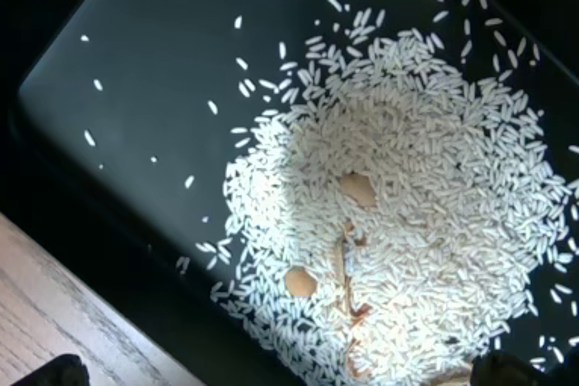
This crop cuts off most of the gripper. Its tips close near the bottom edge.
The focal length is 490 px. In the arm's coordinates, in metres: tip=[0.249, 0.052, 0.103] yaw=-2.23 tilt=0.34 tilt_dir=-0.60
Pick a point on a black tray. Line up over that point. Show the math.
Black tray: pixel (86, 209)
Going straight down, the gripper lands at: (280, 256)
Offset right in the picture ~ -0.082 m
Offset up in the picture ~ 0.019 m
Picture right, in the arm's axes = (cos(yaw), sin(yaw)) = (cos(-2.23), sin(-2.23)) = (-0.612, -0.790)
Picture up, in the arm's axes = (-sin(yaw), cos(yaw)) = (0.790, -0.612)
Move = offset right * picture right + offset up * picture up = -0.082 * (-0.612, -0.790) + 0.019 * (0.790, -0.612) = (0.065, 0.053) m
Goal = tip + move = (0.249, 0.052) + (0.065, 0.053) = (0.314, 0.105) m
Length of the move = sqrt(0.065**2 + 0.053**2) = 0.084 m
Lined up before moving (within 0.02 m)? 0.084 >= 0.02, so no
